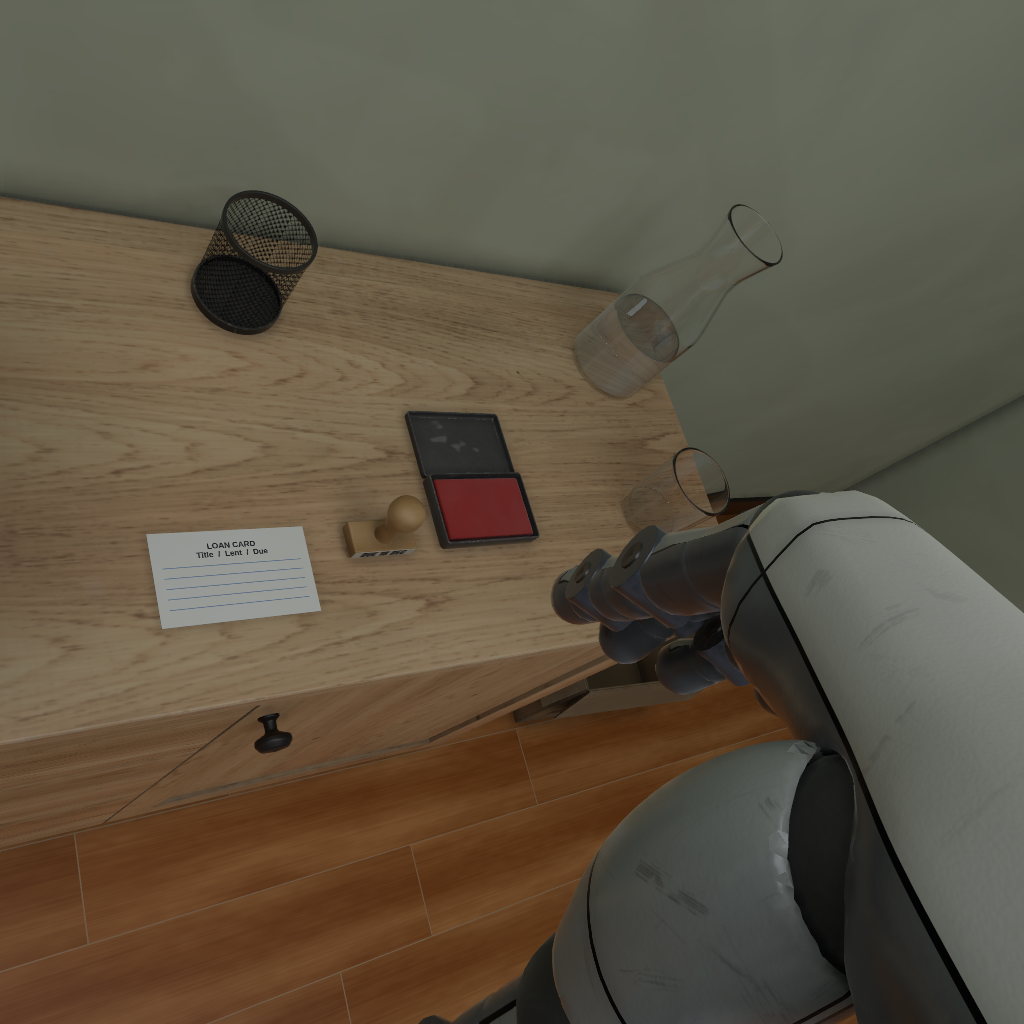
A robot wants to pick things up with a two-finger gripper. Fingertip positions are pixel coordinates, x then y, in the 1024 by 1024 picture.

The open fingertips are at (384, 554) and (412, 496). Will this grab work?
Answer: Yes

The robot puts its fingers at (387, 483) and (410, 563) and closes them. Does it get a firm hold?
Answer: Yes

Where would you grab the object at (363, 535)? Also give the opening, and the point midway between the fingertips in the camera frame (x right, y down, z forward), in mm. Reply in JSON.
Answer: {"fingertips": [[361, 517], [430, 530]], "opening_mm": 65, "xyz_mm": [-98, 10, 752]}

